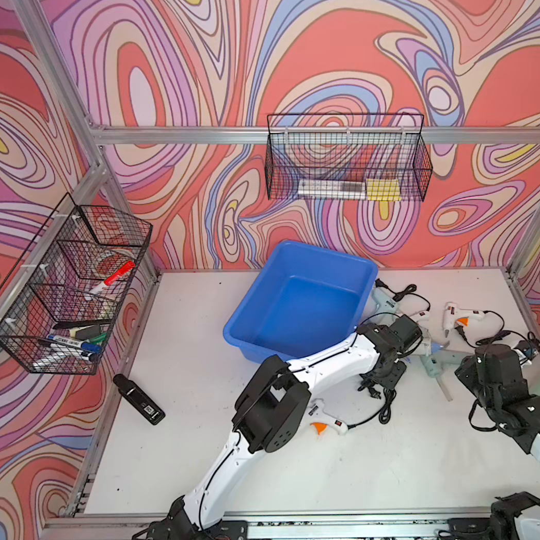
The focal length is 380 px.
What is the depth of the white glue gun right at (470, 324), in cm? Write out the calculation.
Edge pixels: (442, 317), (497, 330)
Physical size ≈ 16.0 cm
Size in the image = √((497 - 442)² + (330 - 317)²) = 57 px
Depth = focal length · physical size / size in the image = 380 · 16.0 / 57 = 106.7 cm
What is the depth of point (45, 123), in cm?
78.4
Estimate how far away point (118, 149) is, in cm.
95.2
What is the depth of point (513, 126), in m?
0.926
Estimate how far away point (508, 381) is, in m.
0.610
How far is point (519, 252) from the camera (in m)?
1.215
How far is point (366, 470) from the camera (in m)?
0.839
